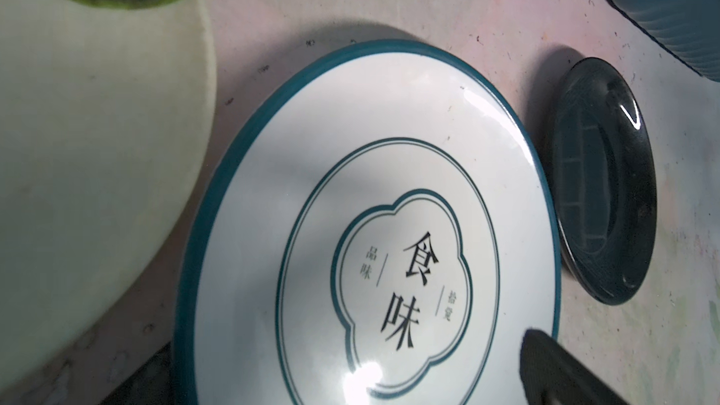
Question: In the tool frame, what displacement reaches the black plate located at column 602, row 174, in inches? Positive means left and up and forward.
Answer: (-7.1, -1.3, 5.7)

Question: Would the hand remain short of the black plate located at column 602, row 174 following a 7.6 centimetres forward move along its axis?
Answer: yes

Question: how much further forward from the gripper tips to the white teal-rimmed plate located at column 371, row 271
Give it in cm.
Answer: 3.7

